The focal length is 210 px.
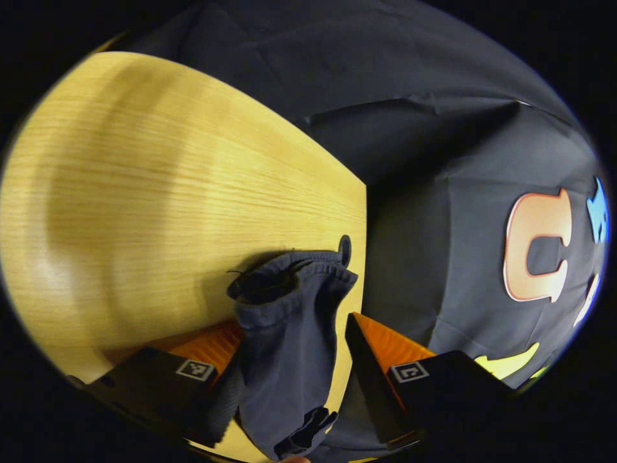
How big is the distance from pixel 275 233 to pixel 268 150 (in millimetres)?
85

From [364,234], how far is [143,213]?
0.388 metres

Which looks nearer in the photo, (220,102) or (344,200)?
(220,102)

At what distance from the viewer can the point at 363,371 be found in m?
0.082

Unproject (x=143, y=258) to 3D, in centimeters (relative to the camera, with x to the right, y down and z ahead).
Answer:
(-8.8, 1.6, 8.3)

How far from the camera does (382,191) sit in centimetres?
45.3

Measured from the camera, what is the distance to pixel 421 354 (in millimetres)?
69

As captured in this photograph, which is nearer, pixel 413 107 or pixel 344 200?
pixel 344 200

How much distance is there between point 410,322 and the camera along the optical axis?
37.0 cm

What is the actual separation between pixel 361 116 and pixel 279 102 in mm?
215

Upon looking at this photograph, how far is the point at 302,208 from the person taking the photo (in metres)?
0.215

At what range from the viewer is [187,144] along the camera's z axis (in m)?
0.102

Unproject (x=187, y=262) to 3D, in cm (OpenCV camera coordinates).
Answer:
(-7.3, 2.1, 10.8)

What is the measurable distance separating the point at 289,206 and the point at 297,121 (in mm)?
425

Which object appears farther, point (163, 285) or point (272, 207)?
point (272, 207)

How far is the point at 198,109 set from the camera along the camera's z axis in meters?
0.101

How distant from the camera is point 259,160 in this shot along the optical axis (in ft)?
0.519

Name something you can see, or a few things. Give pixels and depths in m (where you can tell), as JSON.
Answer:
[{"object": "dark jeans", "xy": [288, 334]}, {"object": "wooden table", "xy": [157, 193], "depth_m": 0.089}]
